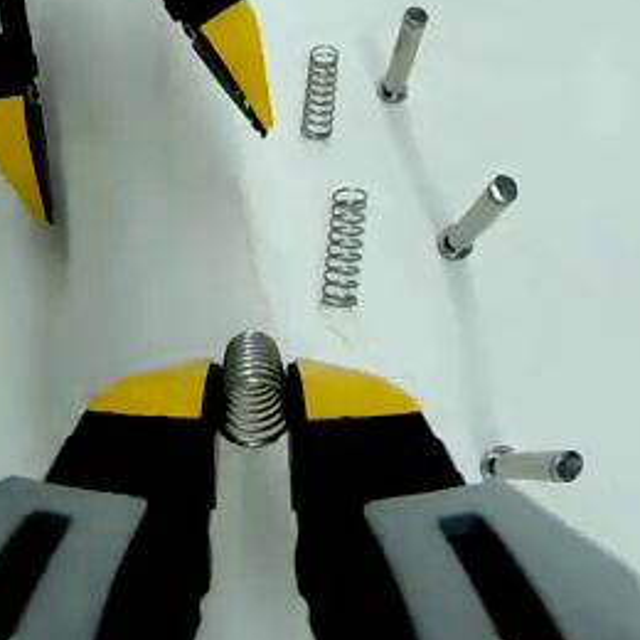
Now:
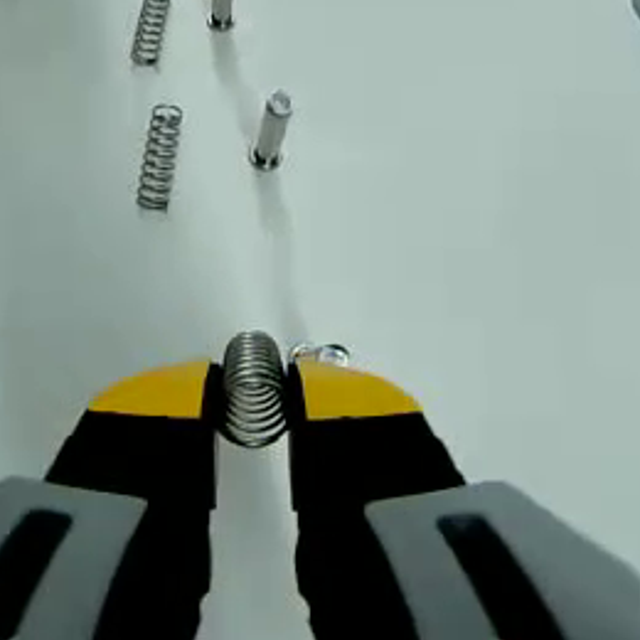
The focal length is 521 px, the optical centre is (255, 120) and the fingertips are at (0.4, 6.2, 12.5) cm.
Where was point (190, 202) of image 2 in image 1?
[377, 297]
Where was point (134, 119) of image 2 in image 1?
[310, 201]
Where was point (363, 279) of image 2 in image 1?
[553, 373]
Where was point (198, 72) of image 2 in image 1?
[374, 148]
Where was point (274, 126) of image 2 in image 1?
[485, 213]
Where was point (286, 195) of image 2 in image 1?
[477, 287]
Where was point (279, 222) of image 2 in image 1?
[470, 318]
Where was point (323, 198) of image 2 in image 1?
[516, 288]
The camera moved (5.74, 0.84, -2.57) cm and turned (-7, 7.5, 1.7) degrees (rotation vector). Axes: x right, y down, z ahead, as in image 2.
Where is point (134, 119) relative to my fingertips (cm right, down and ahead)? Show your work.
In image 1: (310, 201)
Lens distortion: small
Corrected for the turn = (310, 201) rotated by (7, -7.5, -1.7) degrees = (243, 136)
Parallax in x = 243 - 134 = 109 px
Pixels from centre = 243 - 255 = -12 px
Depth = (focal length * move right - pixels from centre * move ahead) / parallax = (521 * 5.74 - (-12) * (-2.57)) / 109 = (2990.54 - 30.84) / 109 = 2959.7 / 109 = 27.2 cm
Right of the camera = (x - centre x) * depth / focal length = (134 - 255) * 27.2 / 521 = -6.3 cm
Down from the camera = (y - centre y) * depth / focal length = (119 - 120) * 27.2 / 521 = -0.1 cm
From the fingertips = (right, down, depth) - fingertips = (-6.3, -0.1, 27.2) - (0.4, 6.2, 12.5) = (-6.7, -6.3, 14.7) cm
Is that point where the fingertips would close? no
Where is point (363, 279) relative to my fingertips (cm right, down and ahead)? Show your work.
In image 1: (553, 373)
Lens distortion: too large to triangulate
Depth ~ 23.9 cm
Right of the camera ~ 5.2 cm
Down from the camera ~ 7.6 cm
From the fingertips = (right, down, depth) - fingertips = (5.2, 7.6, 23.9) - (0.4, 6.2, 12.5) = (4.8, 1.4, 11.4) cm
Is that point where the fingertips would close? no
